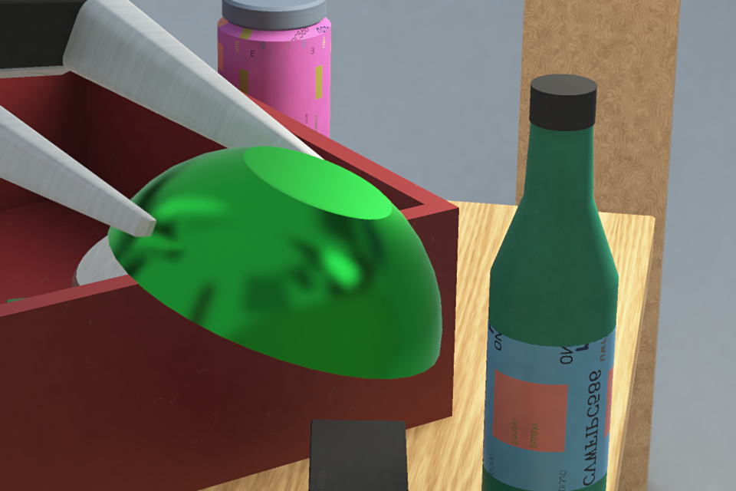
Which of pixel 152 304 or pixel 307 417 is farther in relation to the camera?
pixel 307 417

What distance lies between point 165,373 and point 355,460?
0.337 ft

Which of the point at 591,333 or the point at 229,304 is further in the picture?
the point at 591,333

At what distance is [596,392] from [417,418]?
18.0 cm

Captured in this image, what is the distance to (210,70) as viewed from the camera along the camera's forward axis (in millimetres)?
649

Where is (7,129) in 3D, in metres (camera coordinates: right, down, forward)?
(-0.082, -0.026, 0.553)

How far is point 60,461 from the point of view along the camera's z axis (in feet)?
3.83

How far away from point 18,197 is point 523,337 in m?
0.54

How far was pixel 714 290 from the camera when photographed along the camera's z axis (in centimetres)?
331.0

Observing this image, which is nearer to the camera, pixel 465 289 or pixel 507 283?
pixel 507 283

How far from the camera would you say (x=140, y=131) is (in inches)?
59.55

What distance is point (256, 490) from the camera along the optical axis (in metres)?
1.22

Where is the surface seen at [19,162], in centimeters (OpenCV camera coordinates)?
(-7.9, -1.9, 55.1)

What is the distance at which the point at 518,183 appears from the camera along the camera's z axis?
261.9cm

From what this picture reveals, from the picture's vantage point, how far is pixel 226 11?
1480mm

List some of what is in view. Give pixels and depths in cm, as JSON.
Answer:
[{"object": "bowl", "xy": [289, 261], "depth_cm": 54.5}]

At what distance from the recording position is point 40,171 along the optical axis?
55.0 cm

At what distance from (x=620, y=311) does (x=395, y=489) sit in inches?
13.09
